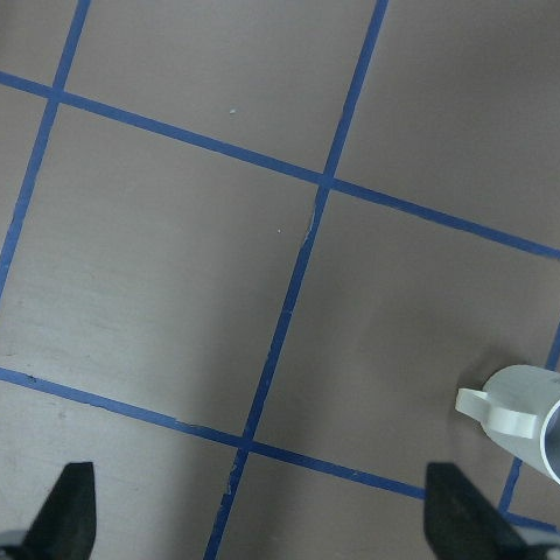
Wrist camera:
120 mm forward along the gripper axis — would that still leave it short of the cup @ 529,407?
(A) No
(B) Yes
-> (B)
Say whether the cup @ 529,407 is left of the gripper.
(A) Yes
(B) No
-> (B)
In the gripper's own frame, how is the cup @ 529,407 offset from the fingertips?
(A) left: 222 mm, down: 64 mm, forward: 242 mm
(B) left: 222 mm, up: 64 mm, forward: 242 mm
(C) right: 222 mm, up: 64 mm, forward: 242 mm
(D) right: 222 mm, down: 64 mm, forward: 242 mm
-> (D)
